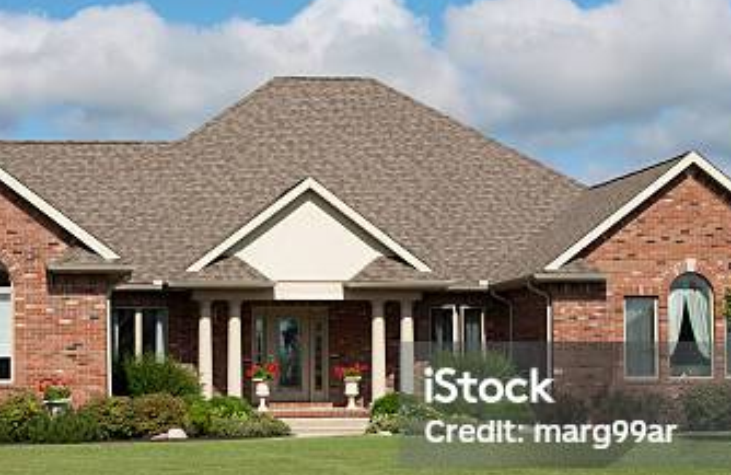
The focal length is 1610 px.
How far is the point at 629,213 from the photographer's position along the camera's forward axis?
35342mm

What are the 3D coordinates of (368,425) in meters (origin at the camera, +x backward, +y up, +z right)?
(-34.53, -4.04, 0.07)

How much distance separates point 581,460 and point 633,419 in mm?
1298

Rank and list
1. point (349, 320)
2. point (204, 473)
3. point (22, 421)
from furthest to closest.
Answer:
point (349, 320), point (22, 421), point (204, 473)

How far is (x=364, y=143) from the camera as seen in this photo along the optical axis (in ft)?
142

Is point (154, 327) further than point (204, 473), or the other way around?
point (154, 327)

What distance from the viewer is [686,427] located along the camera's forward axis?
2862 cm

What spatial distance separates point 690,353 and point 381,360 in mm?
6808

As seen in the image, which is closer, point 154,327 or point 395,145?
point 154,327

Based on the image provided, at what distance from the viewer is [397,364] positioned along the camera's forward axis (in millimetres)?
37997

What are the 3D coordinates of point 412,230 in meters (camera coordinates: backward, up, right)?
(-39.94, 0.16, 1.16)

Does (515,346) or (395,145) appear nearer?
(515,346)

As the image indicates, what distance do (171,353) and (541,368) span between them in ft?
27.7

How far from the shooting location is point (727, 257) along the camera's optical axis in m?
35.5

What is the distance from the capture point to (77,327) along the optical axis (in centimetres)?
3357

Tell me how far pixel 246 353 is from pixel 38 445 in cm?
813

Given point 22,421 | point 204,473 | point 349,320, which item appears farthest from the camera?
point 349,320

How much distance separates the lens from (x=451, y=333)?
38.4 metres

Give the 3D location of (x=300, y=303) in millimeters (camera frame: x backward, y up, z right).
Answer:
(-37612, -1535, -1509)

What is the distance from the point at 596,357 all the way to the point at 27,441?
12.1 meters

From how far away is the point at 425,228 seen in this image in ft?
131

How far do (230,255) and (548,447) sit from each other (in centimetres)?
1459

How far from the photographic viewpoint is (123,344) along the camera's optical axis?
36.5 metres
